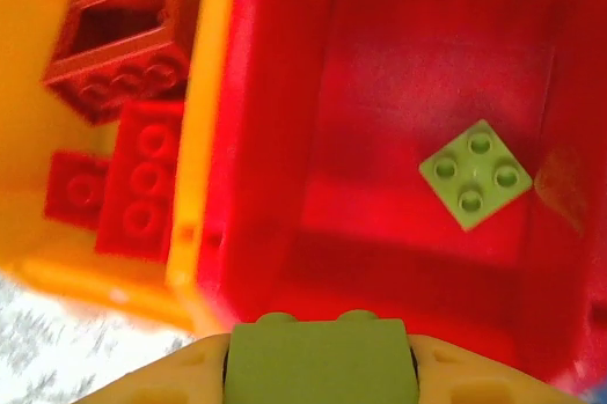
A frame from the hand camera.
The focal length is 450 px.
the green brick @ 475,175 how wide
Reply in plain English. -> My estimate is 1.3 inches.
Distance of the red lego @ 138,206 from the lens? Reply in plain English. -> Close to 7.1 inches.
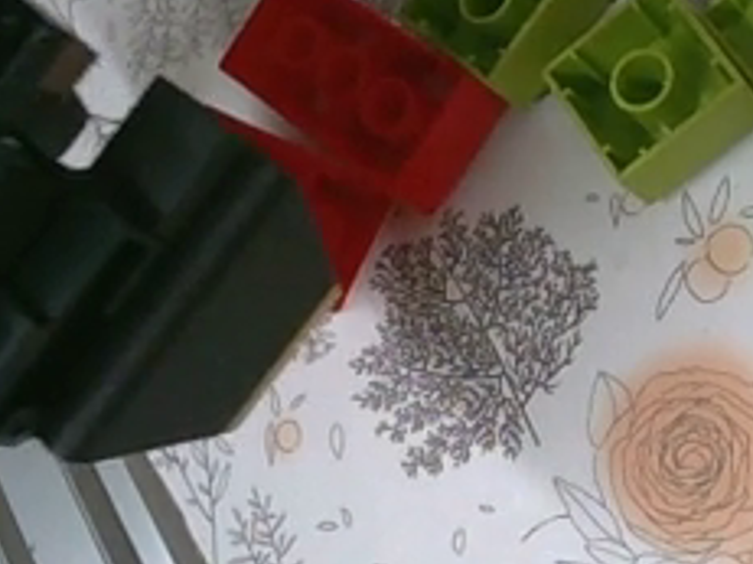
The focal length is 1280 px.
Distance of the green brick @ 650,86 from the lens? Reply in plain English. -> Close to 10.5 inches.
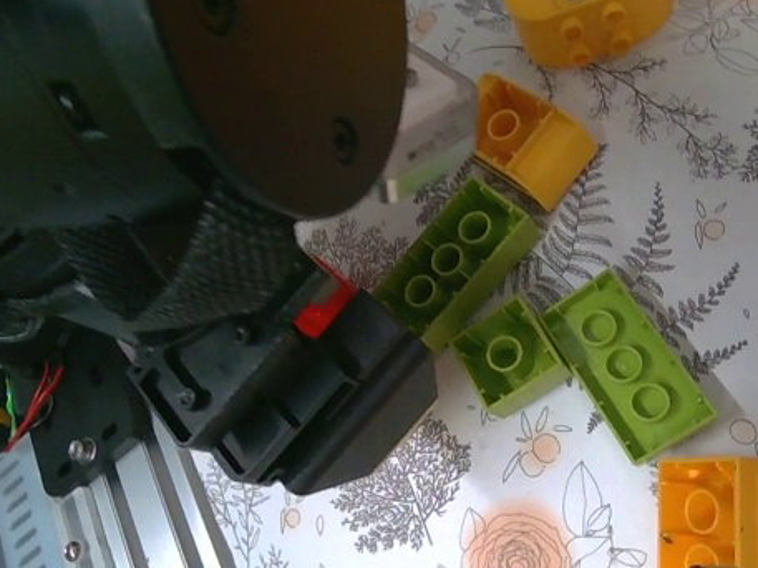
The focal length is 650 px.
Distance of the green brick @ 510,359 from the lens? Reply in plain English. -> Close to 9.4 inches.
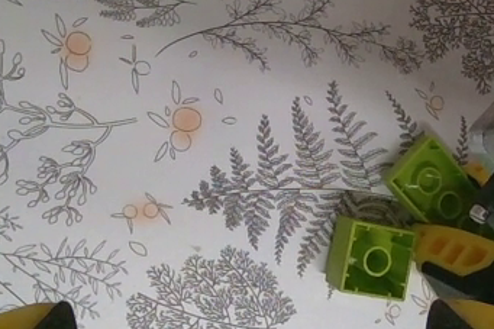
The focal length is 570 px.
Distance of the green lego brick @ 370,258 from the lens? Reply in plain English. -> Close to 10.2 inches.
